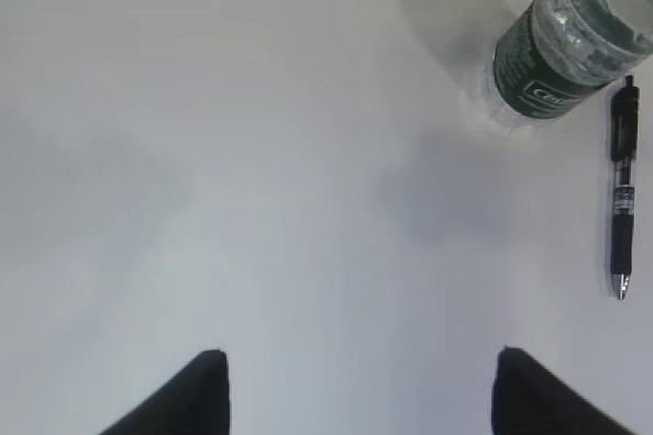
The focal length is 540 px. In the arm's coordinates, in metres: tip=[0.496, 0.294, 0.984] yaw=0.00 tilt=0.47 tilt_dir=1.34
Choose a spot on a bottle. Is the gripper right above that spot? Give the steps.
Bottle: at (567, 46)
Spot straight below the gripper: (316, 326)
Gap right in the image ≈ 0.111 m
Gap up in the image ≈ 0.139 m
Image right, in the arm's axes = (cos(yaw), sin(yaw)) = (cos(0.00), sin(0.00)) = (1.000, 0.000)
Image up, in the arm's axes = (-sin(yaw), cos(yaw)) = (0.000, 1.000)
Move = gap right × image right + gap up × image up = 0.111 × (1.000, 0.000) + 0.139 × (0.000, 1.000) = (0.111, 0.139) m
Target = tip + move = (0.496, 0.294) + (0.111, 0.139) = (0.607, 0.433) m
Distance to move = √(0.111² + 0.139²) = 0.178 m
Lined up (within 0.02 m)? 0.178 ≥ 0.02, so no
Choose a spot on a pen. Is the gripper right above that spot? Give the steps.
Pen: at (623, 104)
Spot straight below the gripper: (316, 326)
Gap right in the image ≈ 0.197 m
Gap up in the image ≈ 0.146 m
Image right, in the arm's axes = (cos(yaw), sin(yaw)) = (cos(0.00), sin(0.00)) = (1.000, 0.000)
Image up, in the arm's axes = (-sin(yaw), cos(yaw)) = (0.000, 1.000)
Move = gap right × image right + gap up × image up = 0.197 × (1.000, 0.000) + 0.146 × (0.000, 1.000) = (0.197, 0.146) m
Target = tip + move = (0.496, 0.294) + (0.197, 0.146) = (0.693, 0.440) m
Distance to move = √(0.197² + 0.146²) = 0.245 m
Lined up (within 0.02 m)? 0.245 ≥ 0.02, so no
